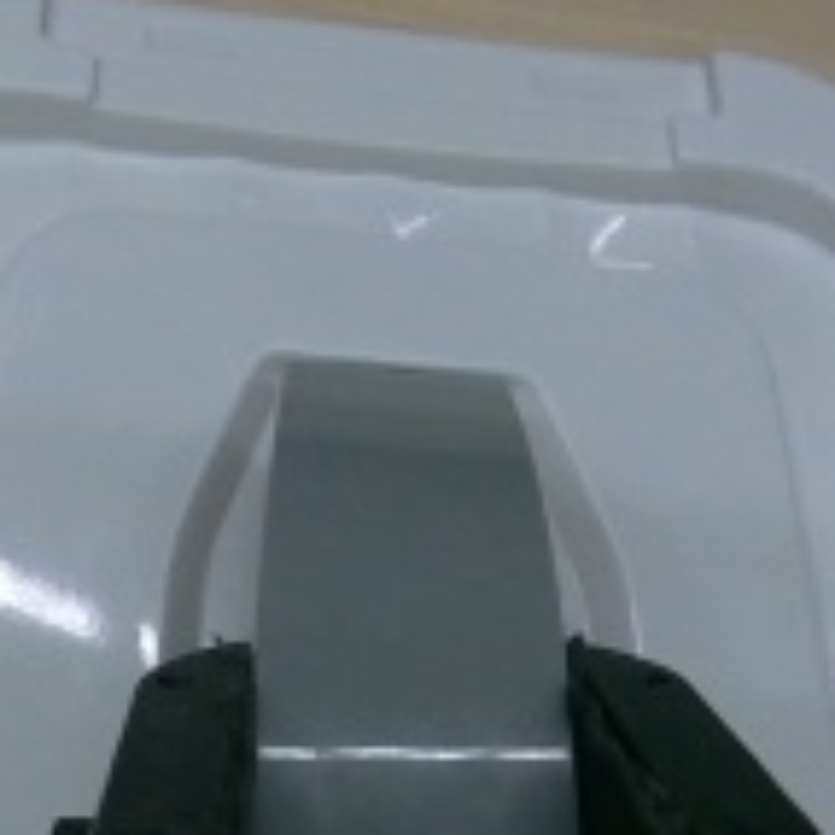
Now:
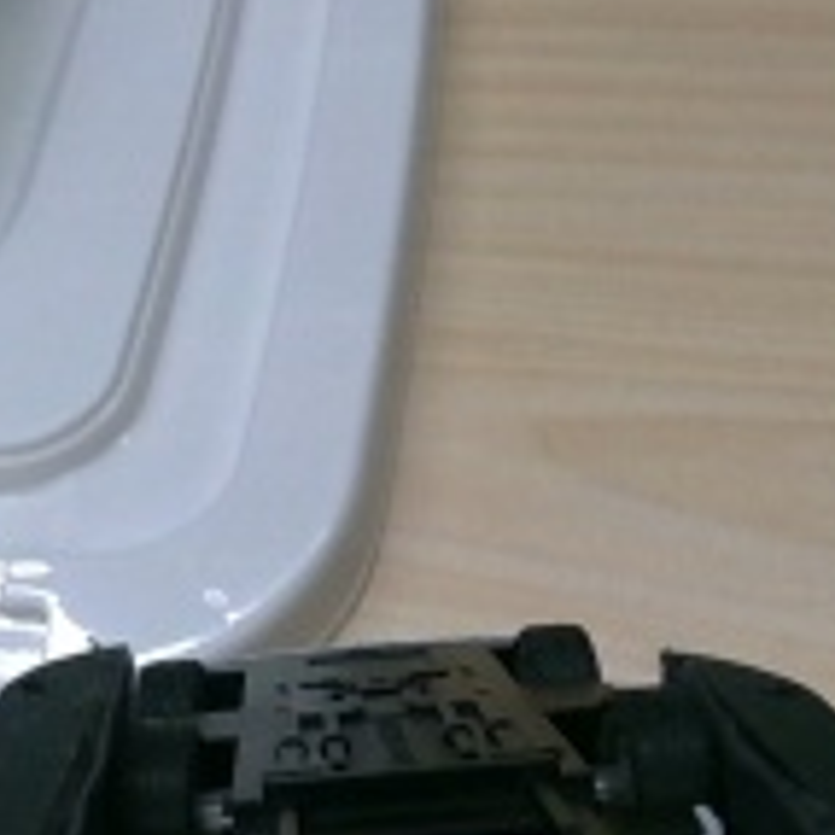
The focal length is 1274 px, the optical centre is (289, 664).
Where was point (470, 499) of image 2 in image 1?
out of view
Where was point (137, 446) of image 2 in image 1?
out of view
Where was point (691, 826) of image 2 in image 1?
on the gripper
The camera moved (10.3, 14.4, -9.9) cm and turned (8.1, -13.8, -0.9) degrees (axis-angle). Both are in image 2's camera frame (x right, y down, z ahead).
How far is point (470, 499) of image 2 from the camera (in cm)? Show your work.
Same point in image 1: out of view, so can't triangulate
Estimated depth: about 17.8 cm
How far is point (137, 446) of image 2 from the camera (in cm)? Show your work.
Same point in image 1: out of view, so can't triangulate
Estimated depth: about 18.0 cm
